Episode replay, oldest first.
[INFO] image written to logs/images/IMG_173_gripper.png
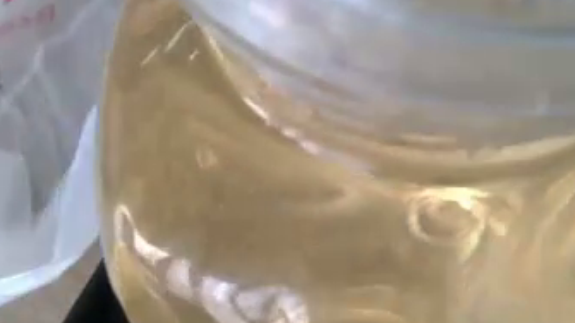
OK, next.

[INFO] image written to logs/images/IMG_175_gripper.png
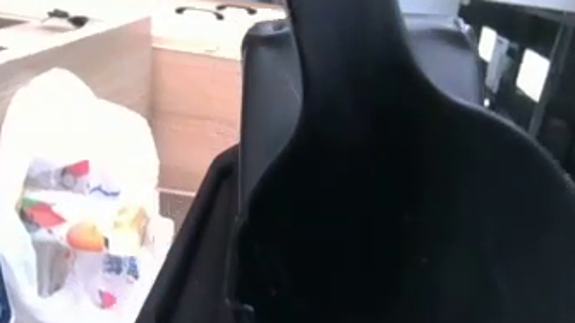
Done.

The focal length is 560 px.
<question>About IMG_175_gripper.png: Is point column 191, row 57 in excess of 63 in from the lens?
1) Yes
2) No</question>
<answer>2)</answer>
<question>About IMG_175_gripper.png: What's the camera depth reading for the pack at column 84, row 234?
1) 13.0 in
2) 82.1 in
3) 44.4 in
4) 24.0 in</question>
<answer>4)</answer>
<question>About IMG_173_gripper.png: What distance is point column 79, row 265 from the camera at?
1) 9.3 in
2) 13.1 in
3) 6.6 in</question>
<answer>2)</answer>
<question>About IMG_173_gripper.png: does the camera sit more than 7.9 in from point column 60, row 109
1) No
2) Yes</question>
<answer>2)</answer>
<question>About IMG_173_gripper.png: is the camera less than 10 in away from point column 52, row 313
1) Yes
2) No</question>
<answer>2)</answer>
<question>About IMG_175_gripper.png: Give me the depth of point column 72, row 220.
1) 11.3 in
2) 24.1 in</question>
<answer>2)</answer>
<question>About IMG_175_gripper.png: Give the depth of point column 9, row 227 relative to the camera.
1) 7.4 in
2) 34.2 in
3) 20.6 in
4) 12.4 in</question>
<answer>3)</answer>
